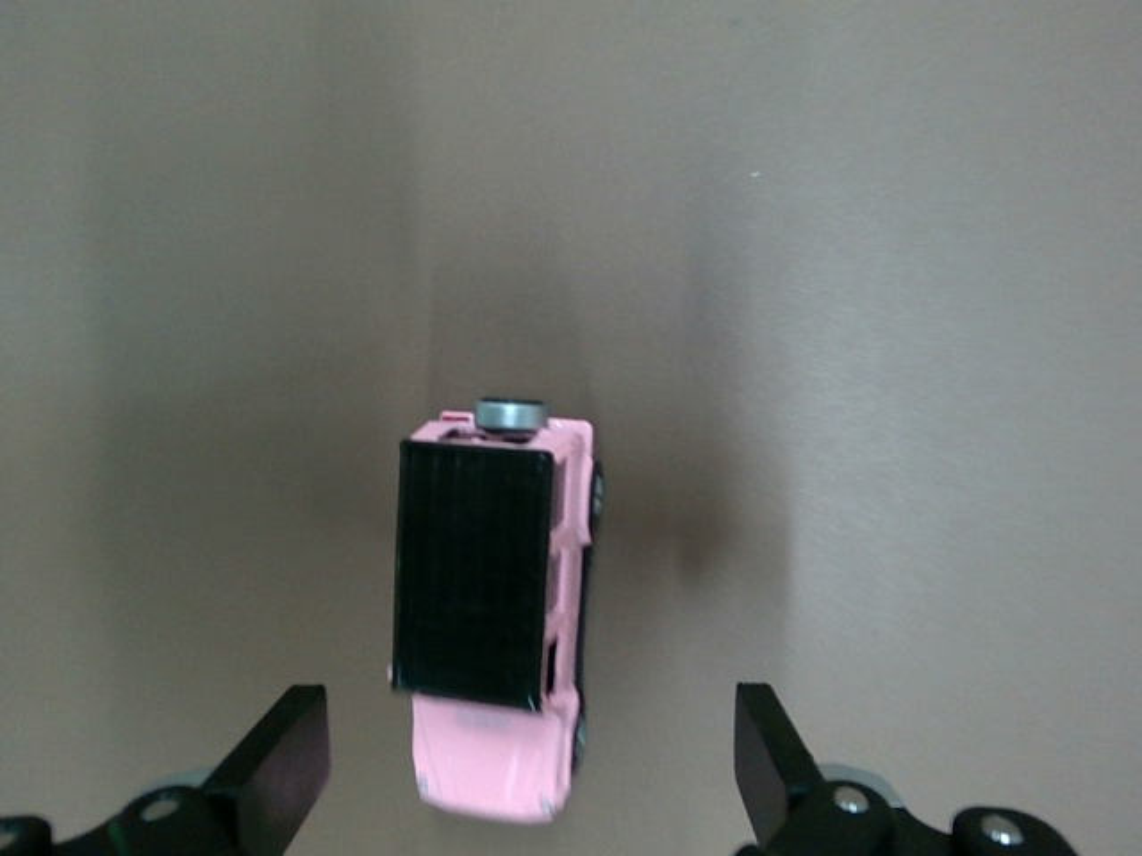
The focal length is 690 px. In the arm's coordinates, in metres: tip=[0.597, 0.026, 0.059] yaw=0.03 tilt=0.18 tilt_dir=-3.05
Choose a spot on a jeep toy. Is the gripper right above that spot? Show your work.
Jeep toy: pixel (491, 598)
Spot straight below the gripper: (555, 654)
Offset right in the picture ≈ -0.014 m
Offset up in the picture ≈ 0.018 m
Picture right, in the arm's axes = (cos(yaw), sin(yaw)) = (cos(0.03), sin(0.03)) = (1.000, 0.030)
Picture up, in the arm's axes = (-sin(yaw), cos(yaw)) = (-0.030, 1.000)
Move = offset right × picture right + offset up × picture up = -0.014 × (1.000, 0.030) + 0.018 × (-0.030, 1.000) = (-0.015, 0.018) m
Goal = tip + move = (0.597, 0.026) + (-0.015, 0.018) = (0.582, 0.044) m
Length of the move = √((-0.015)² + 0.018²) = 0.023 m
Lined up (within 0.02 m)? 0.023 ≥ 0.02, so no
